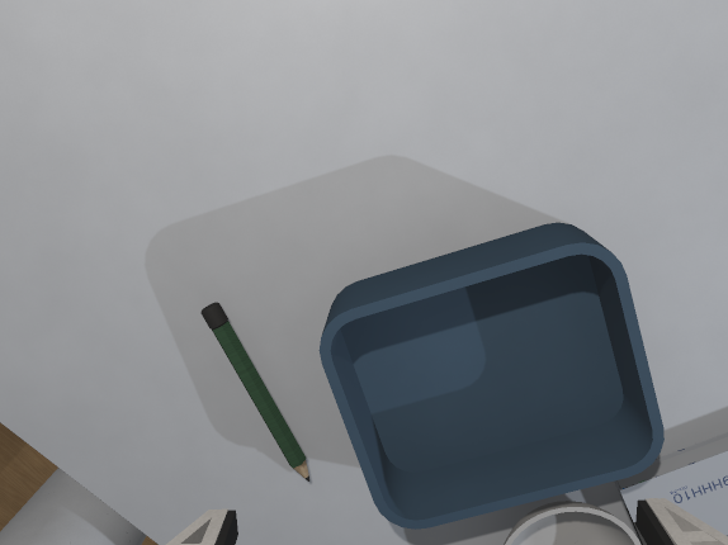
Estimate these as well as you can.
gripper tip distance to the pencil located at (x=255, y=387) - 20.3 centimeters
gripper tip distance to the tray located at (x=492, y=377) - 19.4 centimeters
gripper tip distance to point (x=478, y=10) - 23.0 centimeters
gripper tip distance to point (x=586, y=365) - 20.9 centimeters
